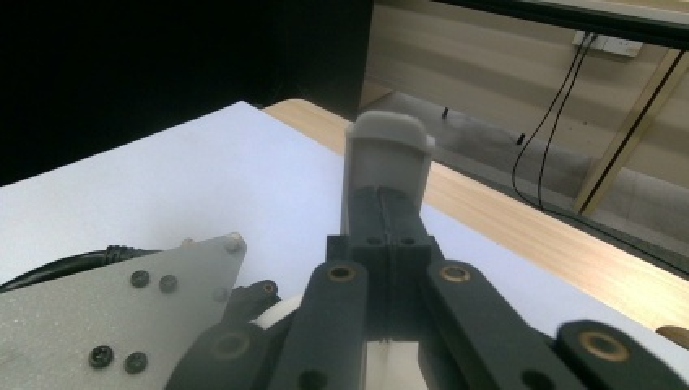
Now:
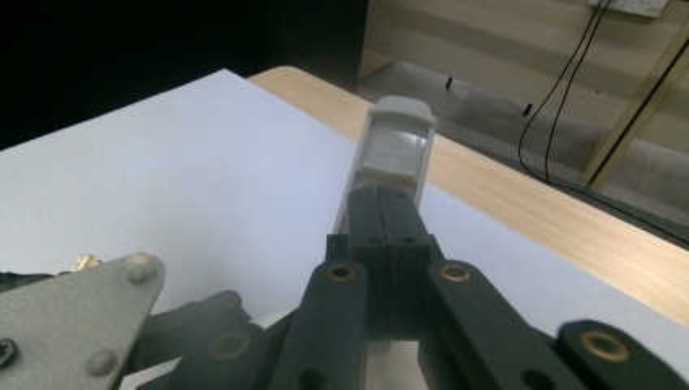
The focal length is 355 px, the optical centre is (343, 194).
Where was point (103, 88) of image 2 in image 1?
[122, 115]
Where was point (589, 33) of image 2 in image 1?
[574, 69]
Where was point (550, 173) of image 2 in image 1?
[543, 199]
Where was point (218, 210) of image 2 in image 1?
[241, 226]
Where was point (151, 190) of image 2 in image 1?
[181, 208]
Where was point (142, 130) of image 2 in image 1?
[169, 155]
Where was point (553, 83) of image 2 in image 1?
[543, 114]
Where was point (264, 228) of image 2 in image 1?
[281, 241]
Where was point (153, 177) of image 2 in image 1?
[181, 197]
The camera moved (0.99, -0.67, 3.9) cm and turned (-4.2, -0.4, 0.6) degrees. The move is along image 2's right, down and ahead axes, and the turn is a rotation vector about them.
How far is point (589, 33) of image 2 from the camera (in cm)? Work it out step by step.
In image 1: (574, 69)
Lens distortion: small
Corrected for the turn = (574, 69) rotated by (4.2, 0.4, -0.6) degrees = (583, 36)
Parallax in x = 583 − 589 = -6 px, too small to triangulate
Depth by eye ≈ 105.7 cm
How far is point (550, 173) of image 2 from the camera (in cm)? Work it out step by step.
In image 1: (543, 199)
Lens distortion: small
Corrected for the turn = (543, 199) rotated by (4.2, 0.4, -0.6) degrees = (547, 171)
Parallax in x = 547 − 550 = -3 px, too small to triangulate
Depth by eye ≈ 135.6 cm
